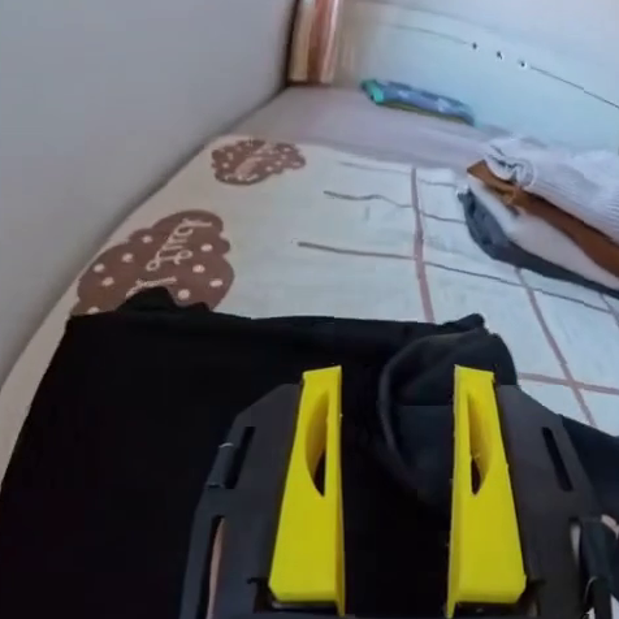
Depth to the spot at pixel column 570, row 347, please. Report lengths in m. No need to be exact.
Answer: 0.6 m
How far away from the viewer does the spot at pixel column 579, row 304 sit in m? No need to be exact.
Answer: 0.7 m
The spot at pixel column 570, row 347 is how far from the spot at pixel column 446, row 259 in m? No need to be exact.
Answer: 0.3 m
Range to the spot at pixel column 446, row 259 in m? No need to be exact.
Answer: 0.7 m
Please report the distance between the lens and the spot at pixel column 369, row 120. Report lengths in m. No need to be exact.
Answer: 1.7 m
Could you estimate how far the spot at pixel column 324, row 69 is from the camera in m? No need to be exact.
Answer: 2.0 m
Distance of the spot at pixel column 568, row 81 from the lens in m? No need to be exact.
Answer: 1.9 m
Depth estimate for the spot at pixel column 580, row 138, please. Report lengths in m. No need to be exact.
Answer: 2.1 m
